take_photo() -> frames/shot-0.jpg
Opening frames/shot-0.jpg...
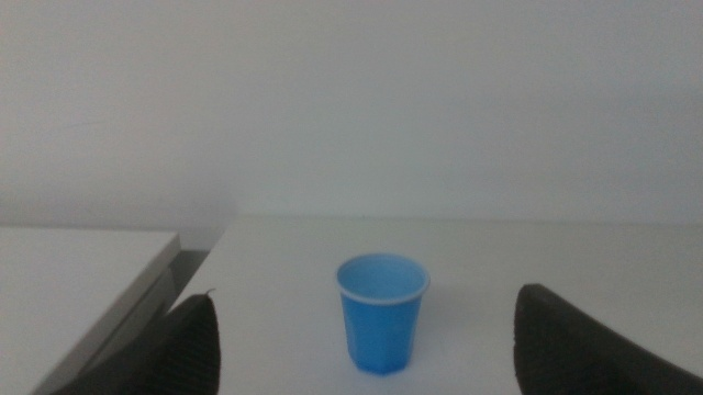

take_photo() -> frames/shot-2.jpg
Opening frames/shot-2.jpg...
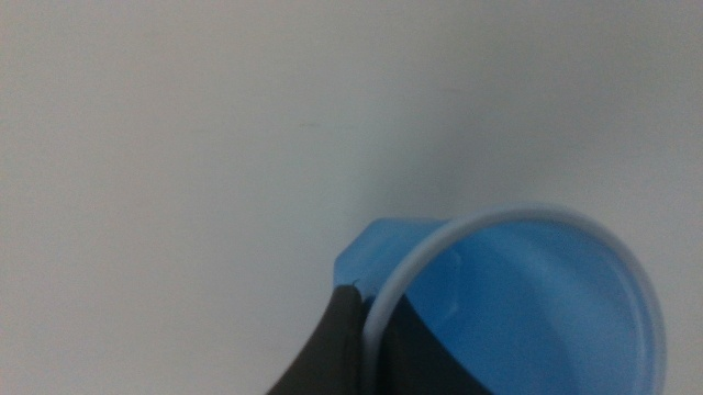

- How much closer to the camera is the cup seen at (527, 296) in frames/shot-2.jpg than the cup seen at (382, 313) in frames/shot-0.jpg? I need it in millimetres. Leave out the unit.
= 182
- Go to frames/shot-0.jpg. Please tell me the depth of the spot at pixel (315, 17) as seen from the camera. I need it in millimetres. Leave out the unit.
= 558
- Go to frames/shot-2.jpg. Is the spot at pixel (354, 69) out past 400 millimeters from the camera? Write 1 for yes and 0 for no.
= 0
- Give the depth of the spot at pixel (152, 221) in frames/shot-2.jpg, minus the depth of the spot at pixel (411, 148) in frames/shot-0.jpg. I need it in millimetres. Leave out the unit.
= -420
